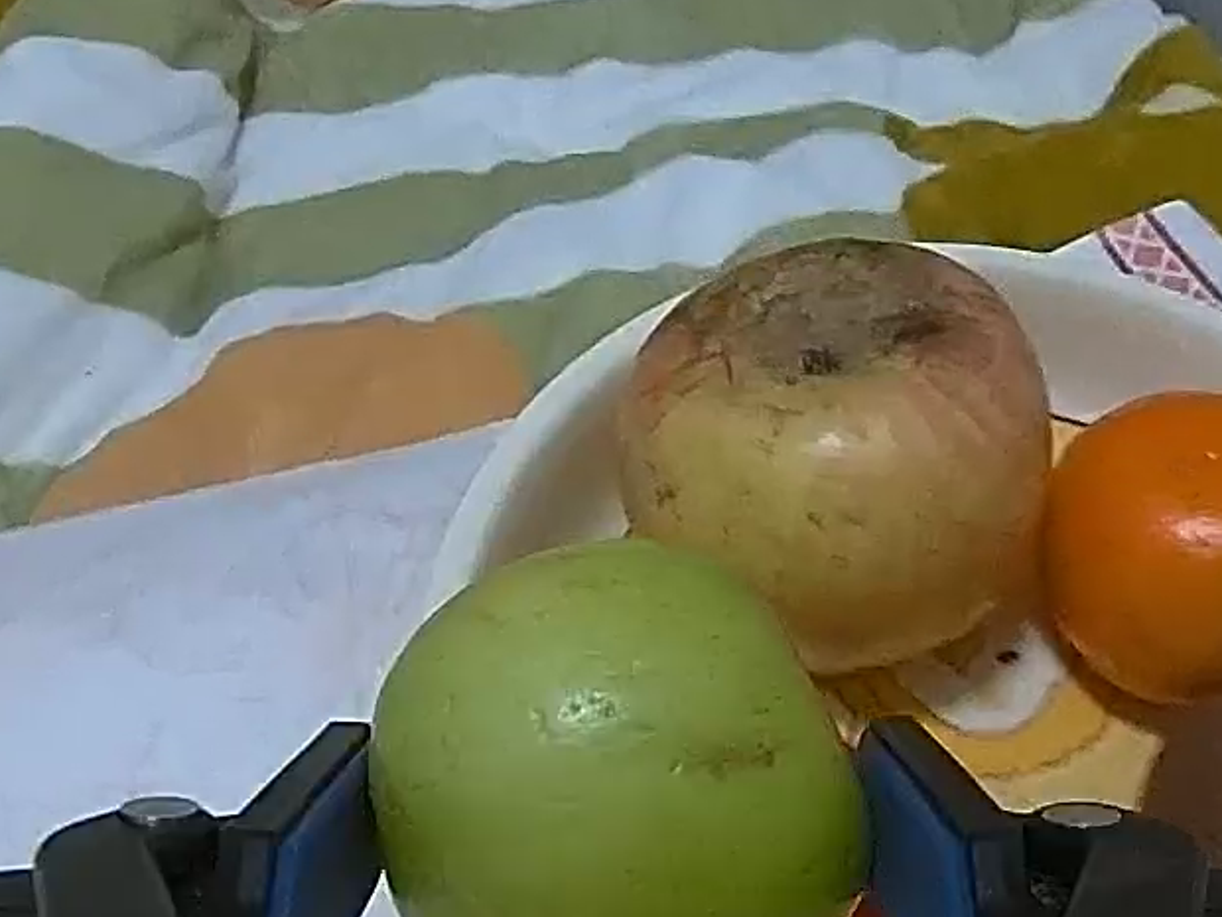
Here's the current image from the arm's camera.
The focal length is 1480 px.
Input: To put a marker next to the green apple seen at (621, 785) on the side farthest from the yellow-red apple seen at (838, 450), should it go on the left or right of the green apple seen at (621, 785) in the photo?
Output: Left
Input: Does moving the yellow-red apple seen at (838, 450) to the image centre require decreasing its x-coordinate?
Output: Yes
